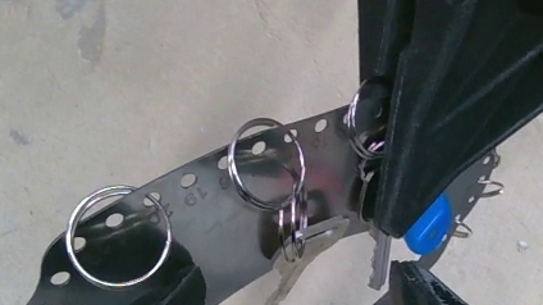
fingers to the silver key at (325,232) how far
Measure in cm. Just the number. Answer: 1.8
